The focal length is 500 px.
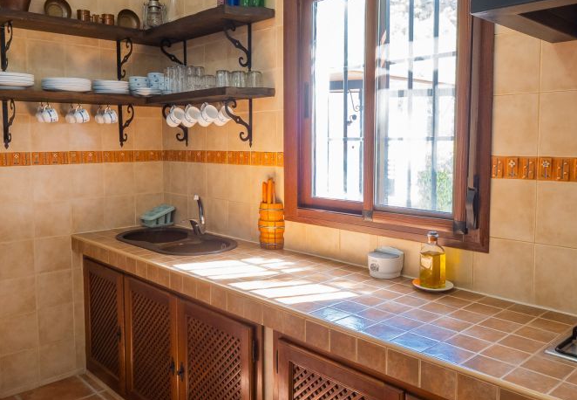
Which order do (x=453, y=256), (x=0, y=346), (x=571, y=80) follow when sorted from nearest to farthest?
(x=571, y=80)
(x=453, y=256)
(x=0, y=346)

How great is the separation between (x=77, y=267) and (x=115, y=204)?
45 cm

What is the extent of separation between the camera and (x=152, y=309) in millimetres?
2537

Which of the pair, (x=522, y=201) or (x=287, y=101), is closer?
(x=522, y=201)

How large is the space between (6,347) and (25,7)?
189 cm

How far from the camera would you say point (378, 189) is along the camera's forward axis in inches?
88.1

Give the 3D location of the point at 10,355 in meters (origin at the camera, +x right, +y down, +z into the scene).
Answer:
(-1.58, 0.88, 2.98)

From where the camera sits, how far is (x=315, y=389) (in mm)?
1762

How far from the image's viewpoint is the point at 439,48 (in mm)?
1961

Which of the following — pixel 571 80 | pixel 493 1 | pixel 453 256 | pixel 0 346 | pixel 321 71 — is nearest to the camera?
pixel 493 1

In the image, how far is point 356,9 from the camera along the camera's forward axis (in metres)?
2.30

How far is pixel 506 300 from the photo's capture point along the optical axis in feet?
5.82

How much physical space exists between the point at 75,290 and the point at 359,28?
232 cm

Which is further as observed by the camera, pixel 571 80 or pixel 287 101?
pixel 287 101

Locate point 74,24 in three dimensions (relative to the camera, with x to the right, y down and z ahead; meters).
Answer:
(-1.17, -0.97, 2.72)

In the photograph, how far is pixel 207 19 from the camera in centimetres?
255

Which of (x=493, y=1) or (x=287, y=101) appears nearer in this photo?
(x=493, y=1)

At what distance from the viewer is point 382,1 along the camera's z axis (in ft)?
7.00

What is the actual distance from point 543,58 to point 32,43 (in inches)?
106

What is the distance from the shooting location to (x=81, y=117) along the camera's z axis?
2.94 meters

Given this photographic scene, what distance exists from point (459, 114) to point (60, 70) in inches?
93.1

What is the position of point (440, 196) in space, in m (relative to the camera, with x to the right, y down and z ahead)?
(0.62, -0.02, 2.02)

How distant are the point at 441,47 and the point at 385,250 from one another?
86 cm
